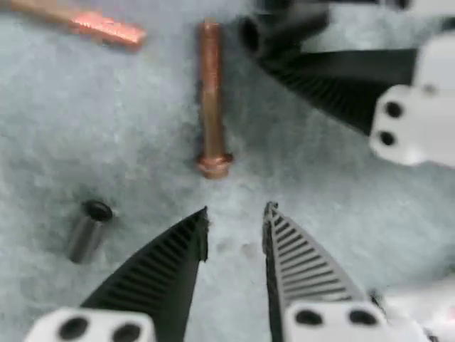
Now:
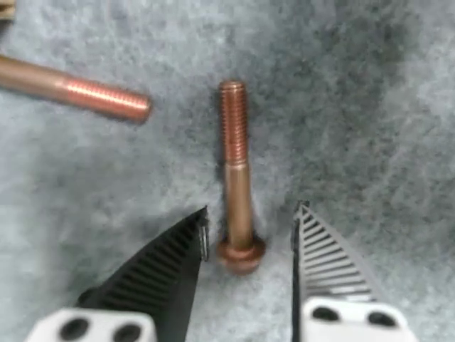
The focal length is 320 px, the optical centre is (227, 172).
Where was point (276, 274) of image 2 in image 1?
[242, 185]
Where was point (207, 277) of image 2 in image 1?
[188, 187]
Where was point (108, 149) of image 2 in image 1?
[108, 74]
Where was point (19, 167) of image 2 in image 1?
[33, 89]
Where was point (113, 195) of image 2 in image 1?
[112, 115]
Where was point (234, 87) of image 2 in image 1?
[213, 25]
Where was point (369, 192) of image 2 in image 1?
[313, 115]
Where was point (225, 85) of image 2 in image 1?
[205, 23]
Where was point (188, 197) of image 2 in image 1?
[173, 117]
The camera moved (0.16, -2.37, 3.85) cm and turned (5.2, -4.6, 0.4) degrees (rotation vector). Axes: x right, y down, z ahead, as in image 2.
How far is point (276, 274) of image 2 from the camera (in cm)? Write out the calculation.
Same point in image 1: (242, 185)
Lens distortion: small
With the camera's turn undone = (242, 185) rotated by (-5.2, 4.6, -0.4) degrees = (268, 214)
Disparity in y = 214 - 274 = -60 px
Pixels from centre = 214 - 172 = 42 px
Depth = (focal length × move down - pixels from centre × move ahead) / disparity = (320 × (-2.37) - 42 × 3.85) / (-60) = (-758.4 - 161.7) / (-60) = -920.1 / (-60) = 15.3 cm
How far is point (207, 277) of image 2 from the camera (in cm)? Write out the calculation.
Same point in image 1: (188, 187)
Lens distortion: small
With the camera's turn undone = (188, 187) rotated by (-5.2, 4.6, -0.4) degrees = (214, 216)
Disparity in y = 216 - 277 = -61 px
Pixels from centre = 216 - 172 = 44 px
Depth = (focal length × move down - pixels from centre × move ahead) / disparity = (320 × (-2.37) - 44 × 3.85) / (-61) = (-758.4 - 169.4) / (-61) = -927.8 / (-61) = 15.2 cm
